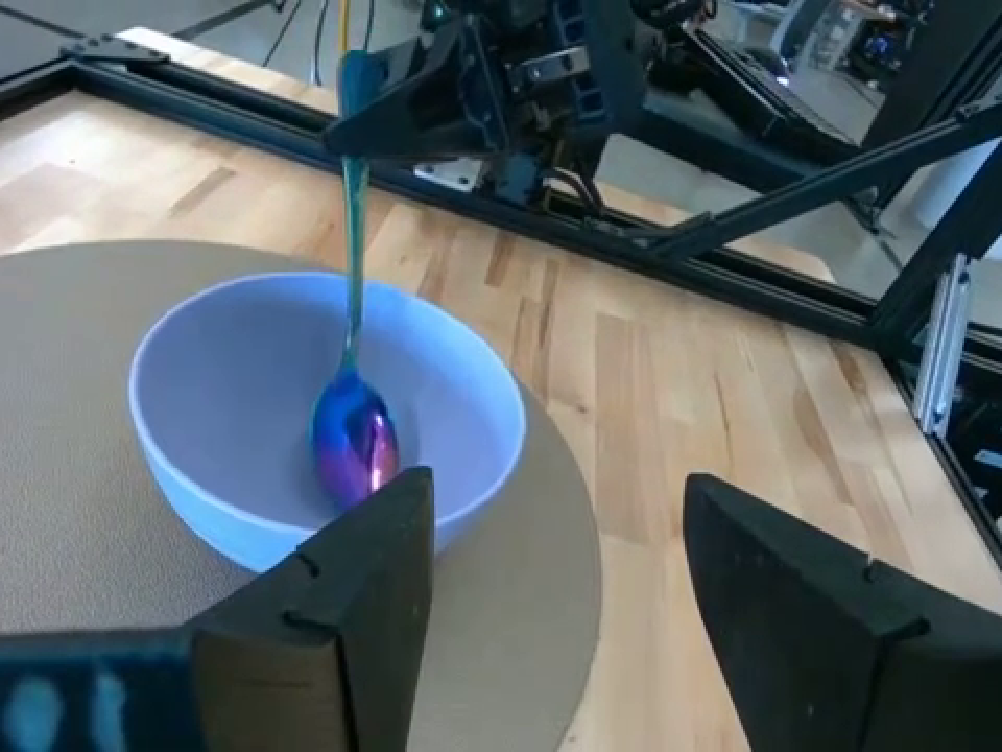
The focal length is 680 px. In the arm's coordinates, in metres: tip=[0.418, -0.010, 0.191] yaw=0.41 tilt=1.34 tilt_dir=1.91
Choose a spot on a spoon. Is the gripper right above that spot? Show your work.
Spoon: at (351, 420)
Going straight down, the gripper lands: below the image
Gap right in the image ~ -0.045 m
Gap up in the image ~ 0.153 m
Image right, in the arm's axes = (cos(yaw), sin(yaw)) = (cos(0.41), sin(0.41)) = (0.917, 0.399)
Image up, in the arm's axes = (-sin(yaw), cos(yaw)) = (-0.399, 0.917)
Move = gap right * image right + gap up * image up = -0.045 * (0.917, 0.399) + 0.153 * (-0.399, 0.917) = (-0.102, 0.122) m
Target = tip + move = (0.418, -0.010) + (-0.102, 0.122) = (0.316, 0.112) m
Distance to move = sqrt((-0.102)**2 + 0.122**2) = 0.159 m
Lined up (within 0.02 m)? 0.159 >= 0.02, so no
